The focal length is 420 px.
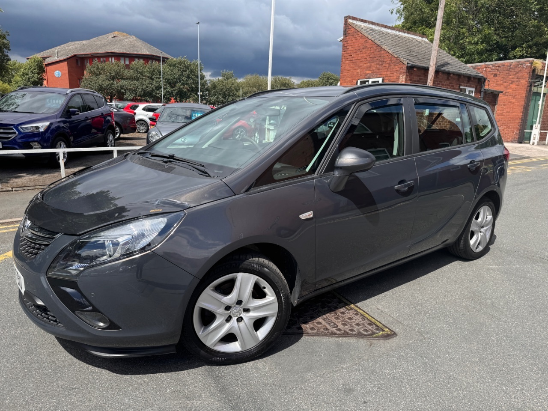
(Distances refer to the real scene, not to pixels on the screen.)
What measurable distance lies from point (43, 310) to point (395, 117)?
2907 millimetres

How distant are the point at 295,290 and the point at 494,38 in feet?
137

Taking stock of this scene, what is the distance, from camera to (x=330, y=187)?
2887 mm

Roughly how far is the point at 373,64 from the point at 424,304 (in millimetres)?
17899

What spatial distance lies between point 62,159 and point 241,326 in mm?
6561

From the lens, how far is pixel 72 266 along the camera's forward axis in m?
2.23

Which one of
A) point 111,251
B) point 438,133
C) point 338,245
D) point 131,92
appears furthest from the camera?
point 131,92

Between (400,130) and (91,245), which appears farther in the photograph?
(400,130)

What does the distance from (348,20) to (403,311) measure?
63.9 ft

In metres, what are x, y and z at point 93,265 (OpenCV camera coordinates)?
(-0.95, 0.32, 2.21)

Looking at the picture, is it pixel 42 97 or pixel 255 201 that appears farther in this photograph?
pixel 42 97

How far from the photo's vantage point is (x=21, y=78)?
69.5m

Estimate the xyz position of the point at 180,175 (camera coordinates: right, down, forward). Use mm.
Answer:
(-624, -200, 2775)

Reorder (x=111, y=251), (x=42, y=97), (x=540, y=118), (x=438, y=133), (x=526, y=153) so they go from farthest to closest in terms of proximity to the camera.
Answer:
(x=540, y=118) → (x=526, y=153) → (x=42, y=97) → (x=438, y=133) → (x=111, y=251)

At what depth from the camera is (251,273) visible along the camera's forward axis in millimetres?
2559

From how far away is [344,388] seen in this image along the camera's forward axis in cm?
245

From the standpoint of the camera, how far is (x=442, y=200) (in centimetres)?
376

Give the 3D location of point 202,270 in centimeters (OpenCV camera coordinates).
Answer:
(-40, 37, 235)

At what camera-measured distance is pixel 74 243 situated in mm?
2275

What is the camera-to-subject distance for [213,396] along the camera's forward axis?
2.36 metres

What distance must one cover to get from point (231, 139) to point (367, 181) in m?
1.09

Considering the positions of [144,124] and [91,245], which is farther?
[144,124]

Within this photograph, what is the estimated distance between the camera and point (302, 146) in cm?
287
